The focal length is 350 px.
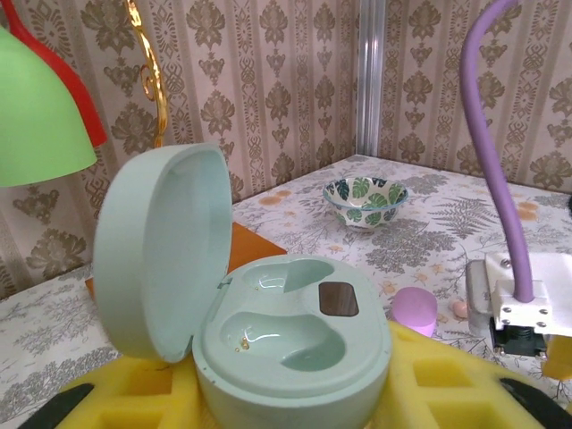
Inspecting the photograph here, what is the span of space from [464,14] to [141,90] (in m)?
0.61

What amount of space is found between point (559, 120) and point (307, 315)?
75.2cm

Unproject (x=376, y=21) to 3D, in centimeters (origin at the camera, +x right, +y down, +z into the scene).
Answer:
(19.5, -43.1, 76.7)

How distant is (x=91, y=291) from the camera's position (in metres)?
0.39

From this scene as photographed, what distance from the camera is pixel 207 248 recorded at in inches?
3.72

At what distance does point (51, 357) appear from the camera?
0.32 m

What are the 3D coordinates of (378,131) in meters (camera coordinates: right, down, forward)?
(0.226, -0.211, 0.880)

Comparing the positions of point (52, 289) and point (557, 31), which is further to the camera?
point (557, 31)

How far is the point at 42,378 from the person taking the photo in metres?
0.30

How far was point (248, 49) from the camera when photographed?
587 mm

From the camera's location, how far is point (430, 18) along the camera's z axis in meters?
0.71

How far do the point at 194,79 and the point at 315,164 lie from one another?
349mm

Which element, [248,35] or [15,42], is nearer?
[15,42]

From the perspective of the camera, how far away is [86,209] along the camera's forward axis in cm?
46.6

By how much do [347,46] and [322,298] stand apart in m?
0.81

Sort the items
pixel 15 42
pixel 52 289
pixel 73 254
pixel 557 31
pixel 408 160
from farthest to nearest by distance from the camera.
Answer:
pixel 408 160, pixel 557 31, pixel 73 254, pixel 52 289, pixel 15 42

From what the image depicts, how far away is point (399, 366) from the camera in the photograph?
6.4cm

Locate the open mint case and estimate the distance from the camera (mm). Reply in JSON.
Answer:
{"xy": [295, 357], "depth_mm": 68}
